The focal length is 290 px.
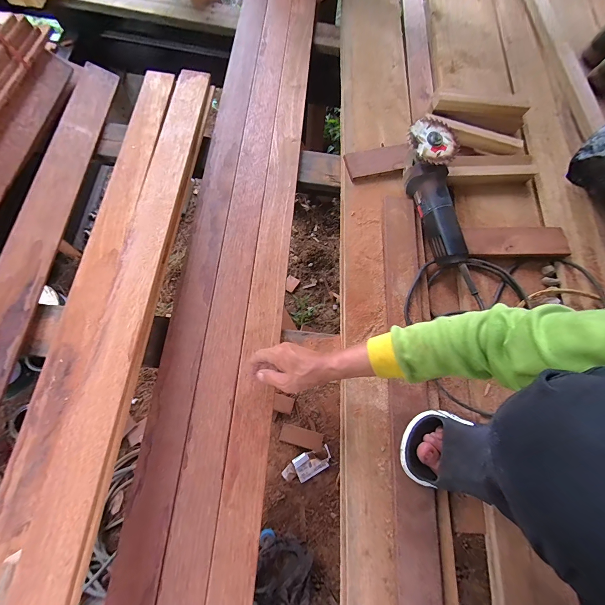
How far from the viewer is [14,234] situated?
49.7 cm

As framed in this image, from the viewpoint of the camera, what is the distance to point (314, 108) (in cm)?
128.3

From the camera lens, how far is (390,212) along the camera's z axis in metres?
0.587

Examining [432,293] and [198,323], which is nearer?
[198,323]

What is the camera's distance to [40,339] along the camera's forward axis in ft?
1.593

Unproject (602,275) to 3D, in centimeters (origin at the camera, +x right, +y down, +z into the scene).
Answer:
(57.4, -5.1, 54.6)

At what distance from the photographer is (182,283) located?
52.7 cm

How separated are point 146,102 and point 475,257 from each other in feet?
2.590

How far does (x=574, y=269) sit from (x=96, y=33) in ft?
4.590

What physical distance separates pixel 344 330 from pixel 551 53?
3.079 ft

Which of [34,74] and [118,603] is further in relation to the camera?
[34,74]

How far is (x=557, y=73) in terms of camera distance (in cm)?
73.6

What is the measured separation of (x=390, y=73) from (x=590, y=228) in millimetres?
596

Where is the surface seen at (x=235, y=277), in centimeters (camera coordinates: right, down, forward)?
(-12.7, -4.7, 54.1)

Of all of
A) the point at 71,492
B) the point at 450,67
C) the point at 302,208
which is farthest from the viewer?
the point at 302,208

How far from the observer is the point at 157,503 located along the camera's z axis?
1.397 ft

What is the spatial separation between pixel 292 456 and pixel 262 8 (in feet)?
4.817

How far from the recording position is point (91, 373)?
41.0 centimetres

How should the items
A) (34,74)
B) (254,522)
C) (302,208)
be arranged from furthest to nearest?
(302,208) > (34,74) > (254,522)

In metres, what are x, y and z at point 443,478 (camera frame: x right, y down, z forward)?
(0.208, 0.259, 0.423)

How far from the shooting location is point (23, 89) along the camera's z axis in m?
0.554

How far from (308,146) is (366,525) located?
1.444 m

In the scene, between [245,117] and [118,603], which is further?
[245,117]
